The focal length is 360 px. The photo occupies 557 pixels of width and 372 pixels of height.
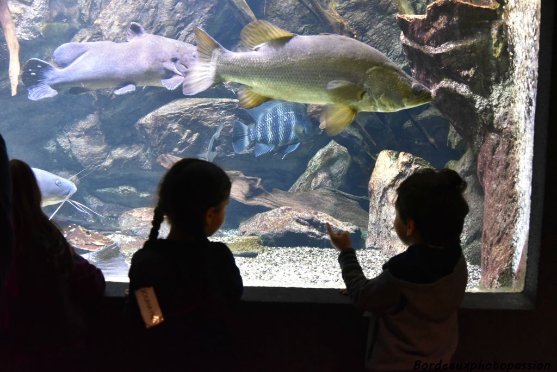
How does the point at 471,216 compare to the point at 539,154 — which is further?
the point at 471,216

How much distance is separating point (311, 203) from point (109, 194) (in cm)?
612

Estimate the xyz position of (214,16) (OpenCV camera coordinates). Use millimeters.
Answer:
(-1525, -4022, 8438)

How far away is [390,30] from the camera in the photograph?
227 inches

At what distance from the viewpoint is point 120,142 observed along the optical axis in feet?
30.0

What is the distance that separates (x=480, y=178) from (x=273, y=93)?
2.36 metres

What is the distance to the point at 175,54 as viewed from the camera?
16.4 feet

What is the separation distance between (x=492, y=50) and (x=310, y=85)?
6.82ft

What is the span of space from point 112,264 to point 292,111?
3392 mm

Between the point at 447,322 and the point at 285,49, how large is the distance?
142 cm

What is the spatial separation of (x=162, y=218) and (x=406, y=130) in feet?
19.3

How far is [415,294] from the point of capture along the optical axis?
1.11m

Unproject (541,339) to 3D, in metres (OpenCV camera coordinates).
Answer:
(1.08, 0.63, 1.46)

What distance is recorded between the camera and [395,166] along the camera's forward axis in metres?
4.26

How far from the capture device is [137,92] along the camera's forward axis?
27.1 ft

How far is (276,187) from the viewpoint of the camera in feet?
29.1

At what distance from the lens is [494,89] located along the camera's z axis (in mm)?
2990

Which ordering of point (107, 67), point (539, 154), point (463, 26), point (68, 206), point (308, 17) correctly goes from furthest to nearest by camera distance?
point (68, 206), point (308, 17), point (107, 67), point (463, 26), point (539, 154)

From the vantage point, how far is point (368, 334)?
4.50 ft

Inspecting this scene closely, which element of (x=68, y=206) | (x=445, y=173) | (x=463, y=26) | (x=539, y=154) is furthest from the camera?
(x=68, y=206)

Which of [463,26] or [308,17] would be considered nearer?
[463,26]

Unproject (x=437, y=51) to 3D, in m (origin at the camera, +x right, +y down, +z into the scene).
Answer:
(1.50, -1.27, 3.37)
